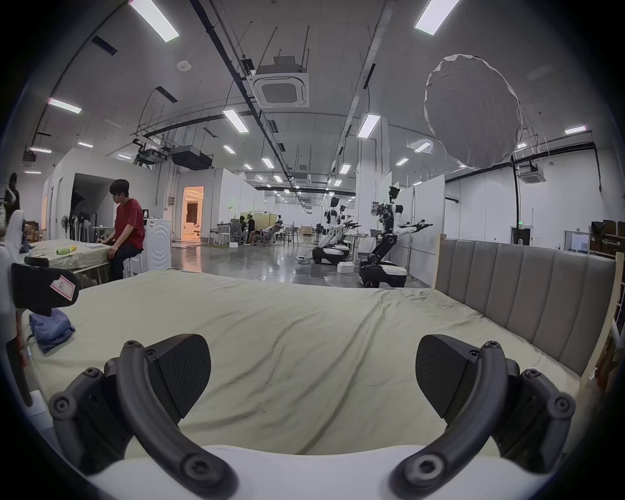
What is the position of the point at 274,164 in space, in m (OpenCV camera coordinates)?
(-1.813, -4.132, 8.215)

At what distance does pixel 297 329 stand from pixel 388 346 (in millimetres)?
292

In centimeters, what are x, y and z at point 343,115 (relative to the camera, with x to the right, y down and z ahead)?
(118.6, -514.5, 580.0)

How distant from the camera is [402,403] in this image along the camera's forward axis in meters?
0.259

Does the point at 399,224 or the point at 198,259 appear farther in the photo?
the point at 198,259

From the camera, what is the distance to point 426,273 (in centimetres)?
267.2

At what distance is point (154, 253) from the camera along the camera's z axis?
2.108 metres

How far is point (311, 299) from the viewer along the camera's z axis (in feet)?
2.804

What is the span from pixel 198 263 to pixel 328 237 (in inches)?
115.89

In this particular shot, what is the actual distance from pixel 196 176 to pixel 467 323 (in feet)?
29.134

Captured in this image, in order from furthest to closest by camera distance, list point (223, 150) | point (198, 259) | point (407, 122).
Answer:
point (223, 150), point (407, 122), point (198, 259)

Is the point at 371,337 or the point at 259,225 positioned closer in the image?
the point at 371,337

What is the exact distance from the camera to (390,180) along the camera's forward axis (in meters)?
3.434

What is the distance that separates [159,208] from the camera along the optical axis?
5757 mm

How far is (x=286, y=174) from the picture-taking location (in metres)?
8.138

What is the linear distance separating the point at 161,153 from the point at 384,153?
865.7 cm

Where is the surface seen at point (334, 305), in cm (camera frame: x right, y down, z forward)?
(9.7, 24.3, 79.3)

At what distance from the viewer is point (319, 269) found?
3750 millimetres

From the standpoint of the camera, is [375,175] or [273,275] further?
[375,175]

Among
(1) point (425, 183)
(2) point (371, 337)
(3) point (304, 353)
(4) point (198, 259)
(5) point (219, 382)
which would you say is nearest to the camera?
(5) point (219, 382)

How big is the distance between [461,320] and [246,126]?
5.538 meters

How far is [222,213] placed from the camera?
6.846 metres

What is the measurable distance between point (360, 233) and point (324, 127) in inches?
212.48
